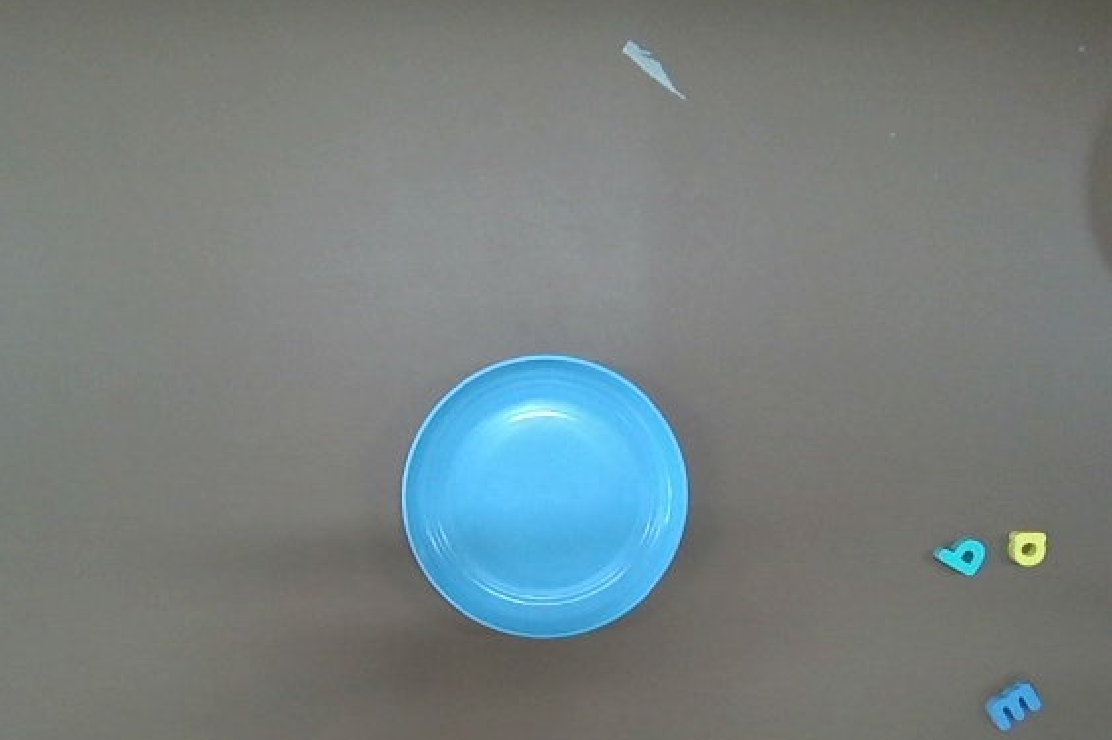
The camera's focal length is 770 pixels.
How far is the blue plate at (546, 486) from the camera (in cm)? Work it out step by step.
Physical span: about 19.6 cm
Edges: (402, 496), (687, 496)
Span in pixels = 687 - 402 = 285 px
Depth = focal length * physical span / span in pixels = 770 * 19.6 / 285 = 53.0 cm
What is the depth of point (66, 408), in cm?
54.1
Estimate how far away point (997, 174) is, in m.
0.534
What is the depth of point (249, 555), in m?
0.557
